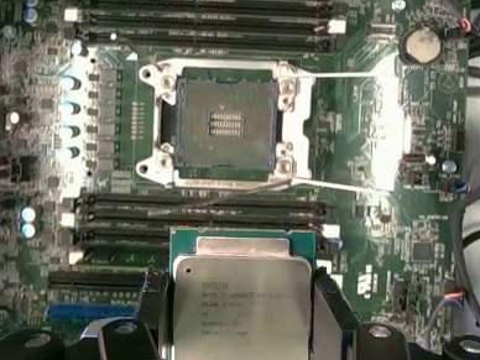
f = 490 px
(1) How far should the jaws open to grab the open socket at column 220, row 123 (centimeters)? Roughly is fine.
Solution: 9 centimeters
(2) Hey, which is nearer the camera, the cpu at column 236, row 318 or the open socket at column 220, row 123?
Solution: The cpu is nearer the lens.
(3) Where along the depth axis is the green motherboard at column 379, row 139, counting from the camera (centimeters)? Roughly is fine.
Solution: Around 29 centimeters.
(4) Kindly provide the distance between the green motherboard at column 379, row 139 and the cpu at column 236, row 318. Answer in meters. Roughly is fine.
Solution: They're about 0.18 meters apart.
